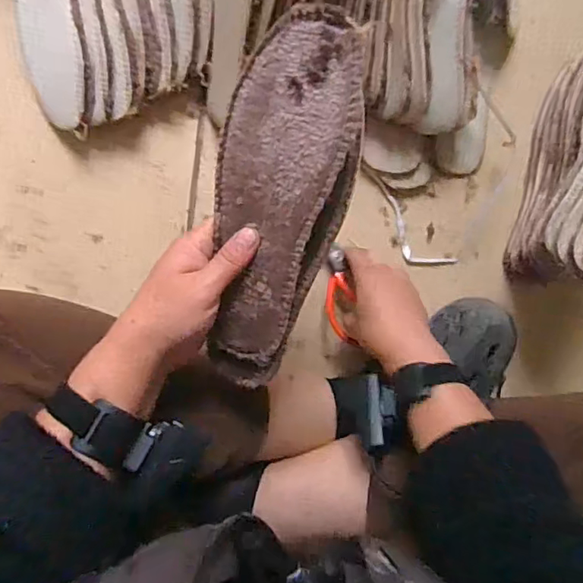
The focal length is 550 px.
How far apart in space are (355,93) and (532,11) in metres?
0.40

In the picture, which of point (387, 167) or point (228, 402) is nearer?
point (228, 402)

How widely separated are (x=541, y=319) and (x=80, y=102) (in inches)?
21.34

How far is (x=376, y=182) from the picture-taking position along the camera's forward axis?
2.011 ft

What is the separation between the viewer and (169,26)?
0.55 m

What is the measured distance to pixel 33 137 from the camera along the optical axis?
1.967 ft

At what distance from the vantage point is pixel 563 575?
34.9 cm

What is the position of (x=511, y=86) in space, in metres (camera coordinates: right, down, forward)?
(0.254, -0.234, 0.627)

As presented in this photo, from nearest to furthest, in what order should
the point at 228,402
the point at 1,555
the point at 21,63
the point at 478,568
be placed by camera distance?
the point at 1,555
the point at 478,568
the point at 228,402
the point at 21,63

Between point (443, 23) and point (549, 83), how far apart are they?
0.18 m

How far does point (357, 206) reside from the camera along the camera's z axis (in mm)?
619

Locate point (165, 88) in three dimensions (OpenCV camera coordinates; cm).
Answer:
(-12.3, -20.0, 56.8)

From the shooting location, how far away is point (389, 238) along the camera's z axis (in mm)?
623

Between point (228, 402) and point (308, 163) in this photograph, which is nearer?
point (308, 163)

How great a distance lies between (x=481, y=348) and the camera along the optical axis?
51.5 cm

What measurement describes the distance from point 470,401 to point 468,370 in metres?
0.08

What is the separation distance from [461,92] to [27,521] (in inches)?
20.25

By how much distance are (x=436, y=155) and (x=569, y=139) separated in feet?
0.44

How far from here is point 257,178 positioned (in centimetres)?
37.9

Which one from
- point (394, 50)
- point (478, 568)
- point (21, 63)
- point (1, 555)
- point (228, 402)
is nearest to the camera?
point (1, 555)

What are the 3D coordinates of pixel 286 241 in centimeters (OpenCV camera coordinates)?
(-0.2, -3.4, 38.6)

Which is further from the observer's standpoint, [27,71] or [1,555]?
[27,71]

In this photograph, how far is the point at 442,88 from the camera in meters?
0.54
